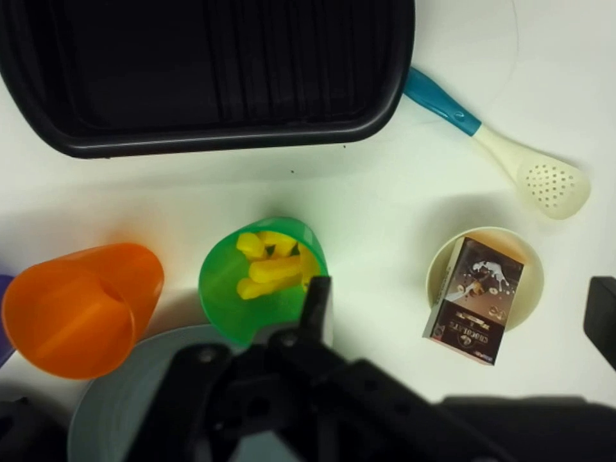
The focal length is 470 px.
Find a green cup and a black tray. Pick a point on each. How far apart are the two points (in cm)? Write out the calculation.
Green cup: pixel (256, 282), depth ≈ 31.3 cm
Black tray: pixel (210, 144), depth ≈ 30.1 cm
Difference across the image ≈ 9.3 cm
Depth difference = 31.3 - 30.1 = 1.2 cm
Distance = sqrt(difference across the image^2 + depth difference^2) = sqrt(9.3^2 + 1.2^2) = 9.4 cm
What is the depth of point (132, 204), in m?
0.339
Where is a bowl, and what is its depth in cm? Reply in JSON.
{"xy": [532, 291], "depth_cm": 33.0}
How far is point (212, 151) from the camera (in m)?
0.329
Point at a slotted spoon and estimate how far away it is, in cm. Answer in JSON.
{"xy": [506, 151], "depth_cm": 32.6}
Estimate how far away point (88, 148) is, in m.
0.300
